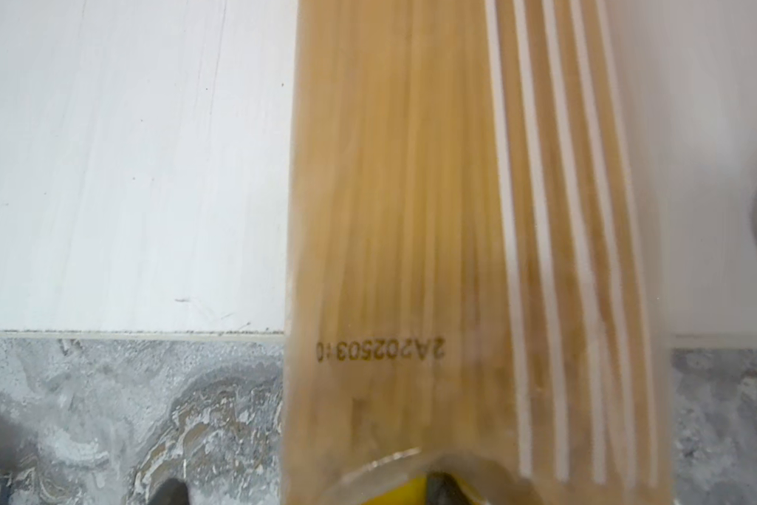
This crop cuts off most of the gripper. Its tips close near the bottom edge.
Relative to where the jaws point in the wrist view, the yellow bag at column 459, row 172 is 5.1 cm up.
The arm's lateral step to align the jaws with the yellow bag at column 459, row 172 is 3.2 cm right.
